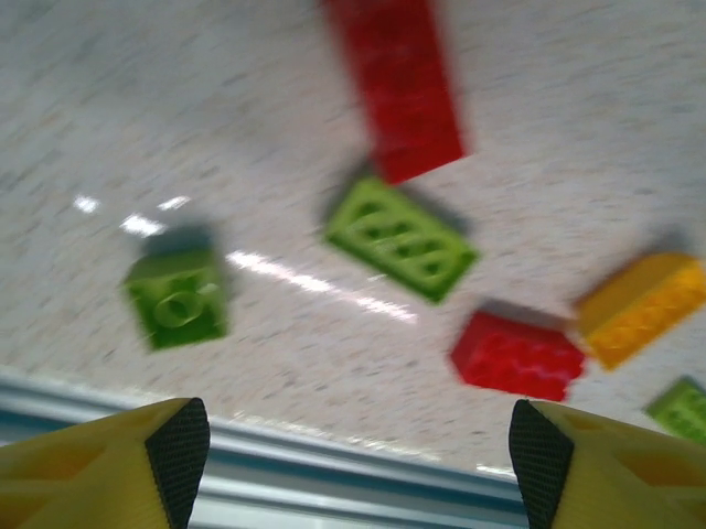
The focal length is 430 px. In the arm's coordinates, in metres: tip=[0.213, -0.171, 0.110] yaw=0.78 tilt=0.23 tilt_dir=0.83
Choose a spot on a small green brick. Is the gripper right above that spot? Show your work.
Small green brick: pixel (174, 289)
Spot straight below the gripper: (307, 242)
Gap right in the picture: about -0.051 m
Gap up in the picture: about -0.006 m
Picture right, in the arm's axes = (cos(yaw), sin(yaw)) = (cos(0.78), sin(0.78)) = (0.711, 0.703)
Picture up, in the arm's axes = (-sin(yaw), cos(yaw)) = (-0.703, 0.711)
Move = gap right * picture right + gap up * picture up = -0.051 * (0.711, 0.703) + (-0.006) * (-0.703, 0.711) = (-0.032, -0.040) m
New position = tip + move = (0.213, -0.171) + (-0.032, -0.040) = (0.181, -0.211) m
Length of the move = sqrt((-0.032)^2 + (-0.040)^2) = 0.051 m
Lined up (within 0.02 m)? 0.051 >= 0.02, so no
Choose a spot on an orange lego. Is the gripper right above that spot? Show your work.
Orange lego: pixel (660, 289)
Spot straight below the gripper: (307, 242)
Gap right in the picture: about 0.161 m
Gap up in the picture: about -0.027 m
Picture right, in the arm's axes = (cos(yaw), sin(yaw)) = (cos(0.78), sin(0.78)) = (0.711, 0.703)
Picture up, in the arm's axes = (-sin(yaw), cos(yaw)) = (-0.703, 0.711)
Move = gap right * picture right + gap up * picture up = 0.161 * (0.711, 0.703) + (-0.027) * (-0.703, 0.711) = (0.133, 0.094) m
New position = tip + move = (0.213, -0.171) + (0.133, 0.094) = (0.346, -0.077) m
Length of the move = sqrt(0.133^2 + 0.094^2) = 0.163 m
Lined up (within 0.02 m)? 0.163 >= 0.02, so no
